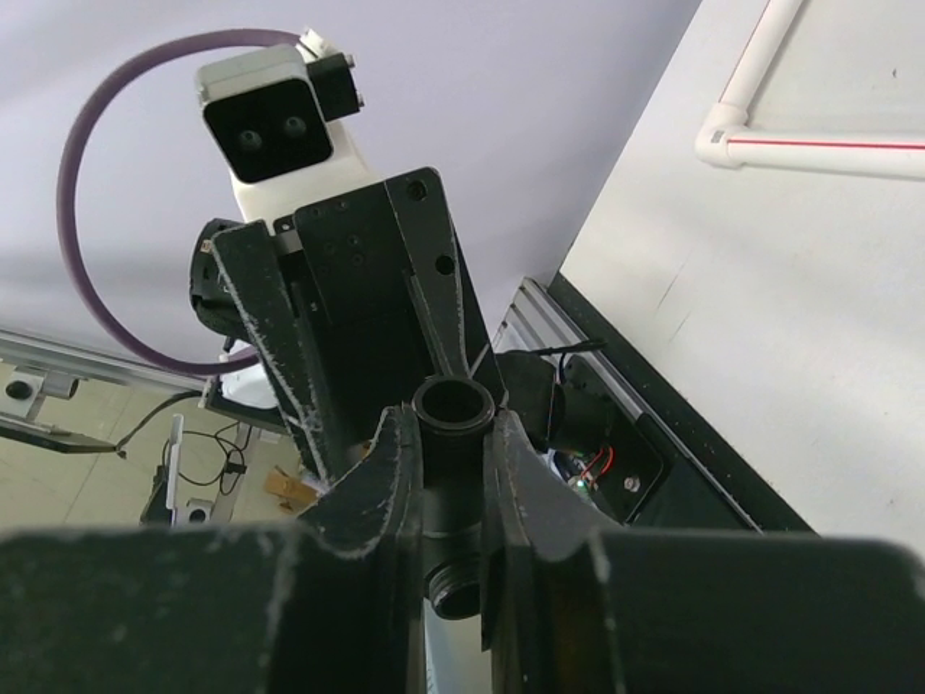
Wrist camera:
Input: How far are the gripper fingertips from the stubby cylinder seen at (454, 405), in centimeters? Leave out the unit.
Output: 0.8
